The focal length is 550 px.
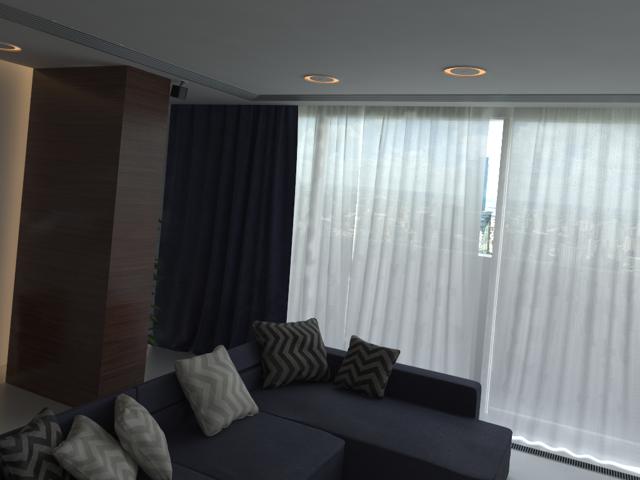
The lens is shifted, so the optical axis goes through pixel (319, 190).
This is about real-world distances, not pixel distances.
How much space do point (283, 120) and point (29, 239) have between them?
240cm

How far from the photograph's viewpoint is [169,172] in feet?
19.4

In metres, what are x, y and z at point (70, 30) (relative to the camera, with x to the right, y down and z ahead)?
(-1.42, -0.91, 3.13)

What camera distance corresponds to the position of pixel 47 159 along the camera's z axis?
4.35 meters

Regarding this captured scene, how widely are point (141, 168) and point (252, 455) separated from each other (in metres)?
2.25

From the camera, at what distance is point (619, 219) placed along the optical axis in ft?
13.1

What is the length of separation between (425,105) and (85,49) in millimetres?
2624

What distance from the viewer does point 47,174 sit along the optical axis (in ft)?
14.2

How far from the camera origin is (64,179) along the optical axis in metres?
4.25

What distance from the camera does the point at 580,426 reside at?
403 cm

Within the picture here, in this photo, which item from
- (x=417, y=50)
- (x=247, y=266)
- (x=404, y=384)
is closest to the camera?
(x=417, y=50)

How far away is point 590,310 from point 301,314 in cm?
245

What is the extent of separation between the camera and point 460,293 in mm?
4545

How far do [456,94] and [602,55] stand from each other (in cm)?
135

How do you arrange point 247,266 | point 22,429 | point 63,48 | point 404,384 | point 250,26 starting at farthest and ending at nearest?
point 247,266 → point 404,384 → point 63,48 → point 250,26 → point 22,429

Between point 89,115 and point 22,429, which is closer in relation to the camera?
point 22,429

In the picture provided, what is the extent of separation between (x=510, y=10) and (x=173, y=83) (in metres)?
3.10

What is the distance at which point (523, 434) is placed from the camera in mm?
4254

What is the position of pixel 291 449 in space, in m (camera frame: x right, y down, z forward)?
(-0.16, 1.44, 3.09)

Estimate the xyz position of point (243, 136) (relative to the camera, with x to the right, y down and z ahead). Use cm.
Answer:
(-76, -54, 546)

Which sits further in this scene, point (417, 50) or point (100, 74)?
point (100, 74)

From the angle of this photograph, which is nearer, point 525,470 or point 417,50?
point 417,50

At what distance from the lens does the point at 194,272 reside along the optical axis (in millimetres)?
5667
